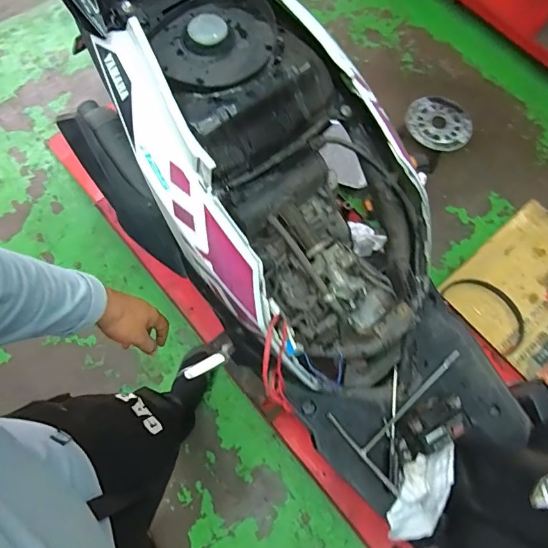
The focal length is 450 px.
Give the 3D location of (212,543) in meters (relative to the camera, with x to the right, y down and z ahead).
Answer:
(-0.162, 0.717, 1.186)

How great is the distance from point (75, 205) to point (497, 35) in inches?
72.66

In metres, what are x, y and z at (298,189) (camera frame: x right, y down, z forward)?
(0.044, -0.157, 0.827)

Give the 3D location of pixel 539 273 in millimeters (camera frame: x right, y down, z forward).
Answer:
(874, -3, 1467)

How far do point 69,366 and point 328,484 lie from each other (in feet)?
2.726

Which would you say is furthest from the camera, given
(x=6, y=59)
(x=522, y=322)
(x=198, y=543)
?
(x=6, y=59)

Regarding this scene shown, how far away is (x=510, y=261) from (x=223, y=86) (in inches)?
48.07

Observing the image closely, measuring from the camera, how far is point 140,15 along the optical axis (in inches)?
25.70

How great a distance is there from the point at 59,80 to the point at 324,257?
1594 mm

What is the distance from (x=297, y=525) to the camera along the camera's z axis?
119.8 centimetres

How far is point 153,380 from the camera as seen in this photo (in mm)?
1322

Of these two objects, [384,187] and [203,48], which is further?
[384,187]

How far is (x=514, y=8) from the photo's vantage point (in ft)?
6.016

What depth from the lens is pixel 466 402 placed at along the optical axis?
97.6cm

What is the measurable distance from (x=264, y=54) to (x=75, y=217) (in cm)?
108.6

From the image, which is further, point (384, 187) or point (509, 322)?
point (509, 322)

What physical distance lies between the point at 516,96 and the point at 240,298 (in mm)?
1722

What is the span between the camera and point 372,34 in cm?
194.3

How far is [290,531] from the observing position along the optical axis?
119.3 centimetres

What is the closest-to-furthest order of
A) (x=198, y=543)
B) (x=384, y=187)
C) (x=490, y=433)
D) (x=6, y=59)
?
(x=384, y=187) < (x=490, y=433) < (x=198, y=543) < (x=6, y=59)

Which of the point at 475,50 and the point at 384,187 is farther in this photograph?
the point at 475,50

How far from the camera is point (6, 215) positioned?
156.8 centimetres

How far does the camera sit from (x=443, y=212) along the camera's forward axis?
1.574 meters
